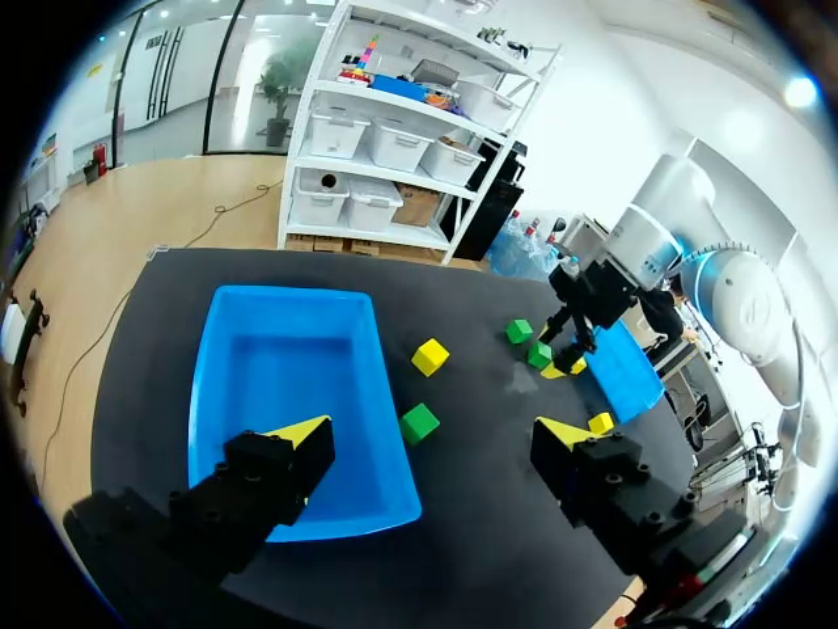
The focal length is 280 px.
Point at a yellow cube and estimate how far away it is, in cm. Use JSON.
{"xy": [432, 354], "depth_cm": 33.0}
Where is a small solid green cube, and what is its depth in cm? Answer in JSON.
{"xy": [540, 357], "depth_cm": 42.4}
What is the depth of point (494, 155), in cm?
154.1
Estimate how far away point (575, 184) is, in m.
2.206
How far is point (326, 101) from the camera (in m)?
1.191
